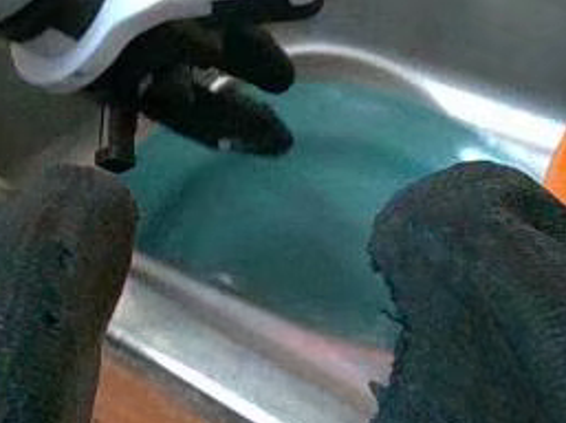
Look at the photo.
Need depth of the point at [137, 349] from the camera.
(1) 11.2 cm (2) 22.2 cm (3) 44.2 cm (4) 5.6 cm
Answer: 2
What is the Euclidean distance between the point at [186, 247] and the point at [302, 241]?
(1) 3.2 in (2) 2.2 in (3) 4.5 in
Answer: 2
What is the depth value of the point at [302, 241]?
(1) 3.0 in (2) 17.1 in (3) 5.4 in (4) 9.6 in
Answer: 2
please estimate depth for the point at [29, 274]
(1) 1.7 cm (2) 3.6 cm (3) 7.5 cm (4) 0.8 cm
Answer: 3
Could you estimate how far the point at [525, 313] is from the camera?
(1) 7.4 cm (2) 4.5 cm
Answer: 1
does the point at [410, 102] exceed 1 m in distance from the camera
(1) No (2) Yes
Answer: 1
